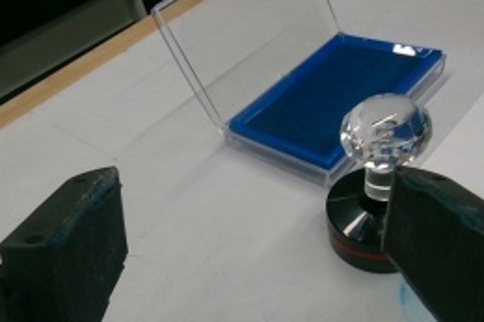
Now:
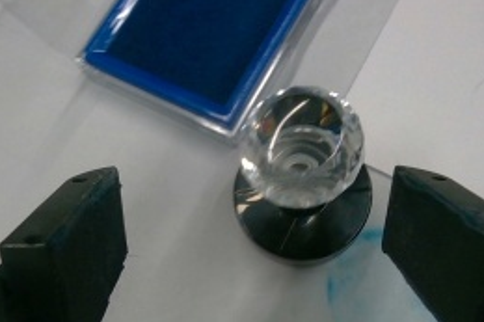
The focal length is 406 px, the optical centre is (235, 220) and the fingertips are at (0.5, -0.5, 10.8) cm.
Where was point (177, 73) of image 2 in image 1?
[294, 136]
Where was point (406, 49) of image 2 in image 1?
[475, 136]
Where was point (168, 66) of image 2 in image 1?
[288, 132]
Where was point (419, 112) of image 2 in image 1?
out of view
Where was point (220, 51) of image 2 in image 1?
[328, 126]
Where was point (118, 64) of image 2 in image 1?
[251, 131]
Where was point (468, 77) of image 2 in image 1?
out of view
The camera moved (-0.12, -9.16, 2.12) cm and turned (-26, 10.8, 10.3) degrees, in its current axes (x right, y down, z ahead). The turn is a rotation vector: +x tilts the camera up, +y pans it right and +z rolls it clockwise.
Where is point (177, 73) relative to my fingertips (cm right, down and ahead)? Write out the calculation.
Match in image 1: (294, 136)
Lens distortion: small
Corrected for the turn = (294, 136) rotated by (26, -10.8, -10.3) degrees = (182, -96)
Parallax in y = -96 − 73 = -169 px
Pixels from centre = -96 − 220 = -316 px
Depth = (focal length × move down − pixels from centre × move ahead) ÷ parallax = (406 × (-9.16) − (-316) × 2.12) ÷ (-169) = (-3718.96 − (-669.92)) ÷ (-169) = -3049.04 ÷ (-169) = 18.0 cm
Right of the camera = (x − centre x) × depth ÷ focal length = (177 − 235) × 18.0 ÷ 406 = -2.6 cm
Down from the camera = (y − centre y) × depth ÷ focal length = (73 − 220) × 18.0 ÷ 406 = -6.5 cm
Offset = (right, down, depth) − fingertips = (-2.6, -6.5, 18.0) − (0.5, -0.5, 10.8) = (-3.1, -6.0, 7.2) cm
Between the fingers? no
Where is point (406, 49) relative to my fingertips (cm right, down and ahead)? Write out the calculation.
Match in image 1: (475, 136)
Lens distortion: small
Corrected for the turn = (475, 136) rotated by (26, -10.8, -10.3) degrees = (386, -118)
Parallax in y = -118 − 49 = -167 px
Pixels from centre = -118 − 220 = -338 px
Depth = (focal length × move down − pixels from centre × move ahead) ÷ parallax = (406 × (-9.16) − (-338) × 2.12) ÷ (-167) = (-3718.96 − (-716.56)) ÷ (-167) = -3002.4 ÷ (-167) = 18.0 cm
Right of the camera ≈ 7.7 cm
Down from the camera ≈ -7.7 cm
Offset = (right, down, depth) − fingertips = (7.7, -7.7, 18.0) − (0.5, -0.5, 10.8) = (7.2, -7.2, 7.2) cm
Between the fingers? no
